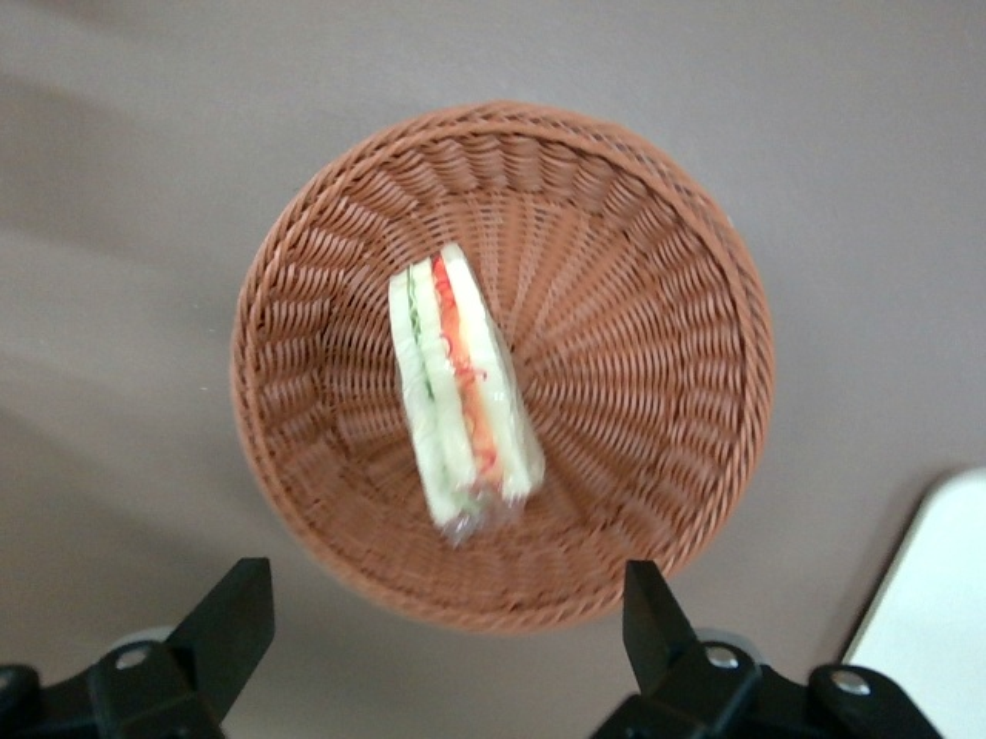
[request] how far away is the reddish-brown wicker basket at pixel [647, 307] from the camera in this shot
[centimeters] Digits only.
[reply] 35.4
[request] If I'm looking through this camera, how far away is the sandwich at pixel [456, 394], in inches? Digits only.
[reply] 11.1
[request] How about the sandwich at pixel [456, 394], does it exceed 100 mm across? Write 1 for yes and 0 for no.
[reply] 0
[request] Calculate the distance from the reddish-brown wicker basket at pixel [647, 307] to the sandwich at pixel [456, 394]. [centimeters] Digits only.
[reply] 14.0
